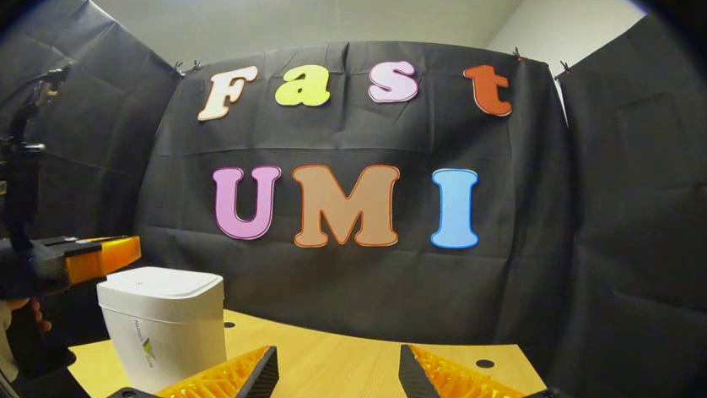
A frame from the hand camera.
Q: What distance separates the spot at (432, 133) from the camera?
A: 919 mm
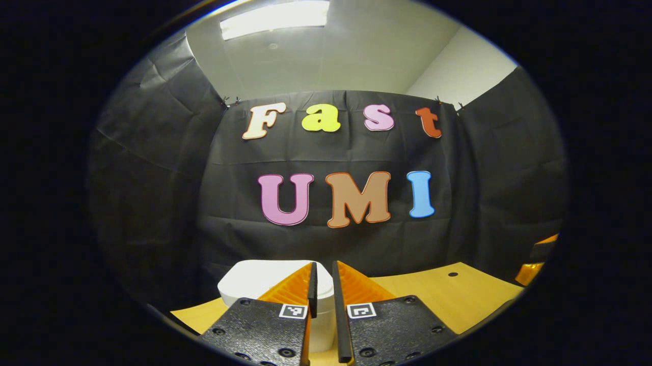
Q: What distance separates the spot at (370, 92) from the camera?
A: 883 mm
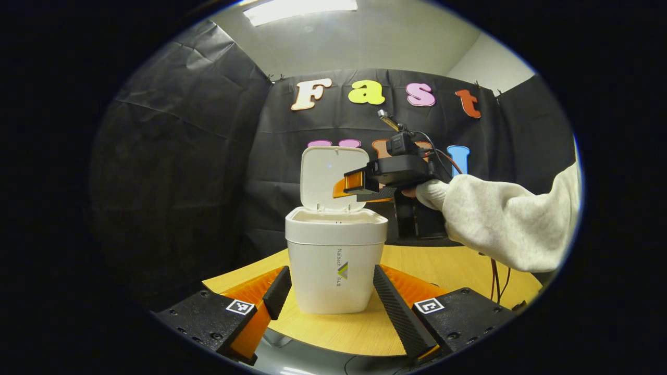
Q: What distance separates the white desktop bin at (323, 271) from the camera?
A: 274 mm
